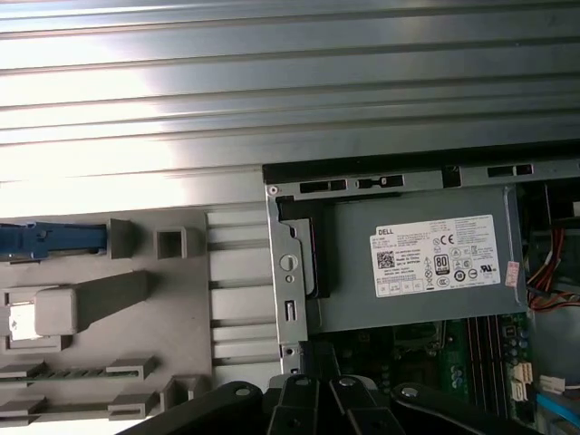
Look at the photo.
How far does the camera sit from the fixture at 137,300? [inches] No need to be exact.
~13 in
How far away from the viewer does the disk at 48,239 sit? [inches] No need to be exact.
~10 in
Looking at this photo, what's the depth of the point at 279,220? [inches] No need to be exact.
~8 in
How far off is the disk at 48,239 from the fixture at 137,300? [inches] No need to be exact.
~5 in
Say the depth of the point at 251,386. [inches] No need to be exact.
~4 in
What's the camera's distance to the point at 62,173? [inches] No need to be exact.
~15 in
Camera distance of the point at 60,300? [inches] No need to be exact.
~9 in
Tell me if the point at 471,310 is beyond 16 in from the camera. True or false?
false
